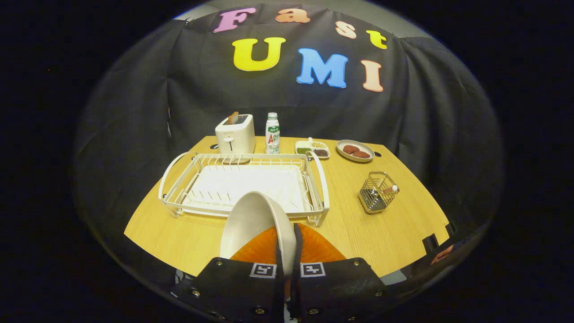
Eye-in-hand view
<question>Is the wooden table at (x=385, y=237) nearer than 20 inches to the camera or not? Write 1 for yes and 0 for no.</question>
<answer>1</answer>
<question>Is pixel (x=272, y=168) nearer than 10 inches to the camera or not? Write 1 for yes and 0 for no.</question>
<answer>0</answer>
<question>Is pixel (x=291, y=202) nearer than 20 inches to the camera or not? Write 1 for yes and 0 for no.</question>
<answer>1</answer>
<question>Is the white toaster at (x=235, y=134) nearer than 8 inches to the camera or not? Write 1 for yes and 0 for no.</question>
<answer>0</answer>
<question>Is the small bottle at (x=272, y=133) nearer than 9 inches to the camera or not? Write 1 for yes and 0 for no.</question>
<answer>0</answer>
